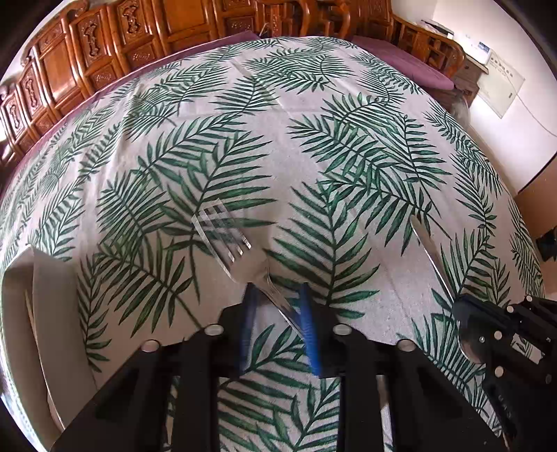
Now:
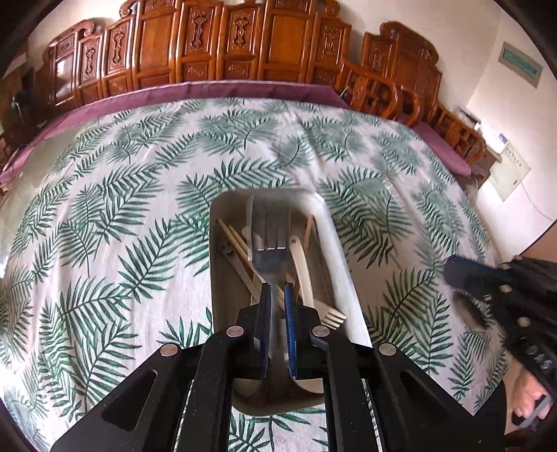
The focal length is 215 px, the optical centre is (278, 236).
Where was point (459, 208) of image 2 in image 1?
[431, 127]
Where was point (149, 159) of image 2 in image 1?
[18, 223]
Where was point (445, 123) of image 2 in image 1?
[408, 37]
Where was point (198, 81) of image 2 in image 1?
[108, 84]
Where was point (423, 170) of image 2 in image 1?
[347, 80]
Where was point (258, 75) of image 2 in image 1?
[165, 51]
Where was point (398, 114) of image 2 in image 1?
[320, 27]
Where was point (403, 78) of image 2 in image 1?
out of view
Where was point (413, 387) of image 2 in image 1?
on the gripper
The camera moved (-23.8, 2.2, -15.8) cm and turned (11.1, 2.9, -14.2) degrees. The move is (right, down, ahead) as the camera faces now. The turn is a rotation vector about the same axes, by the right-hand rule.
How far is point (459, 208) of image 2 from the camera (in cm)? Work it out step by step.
Same point in image 1: (431, 127)
Lens distortion: too large to triangulate
Depth by eye: about 39.1 cm
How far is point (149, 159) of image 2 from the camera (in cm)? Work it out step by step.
Same point in image 1: (18, 223)
Lens distortion: too large to triangulate
Depth by eye: about 30.1 cm
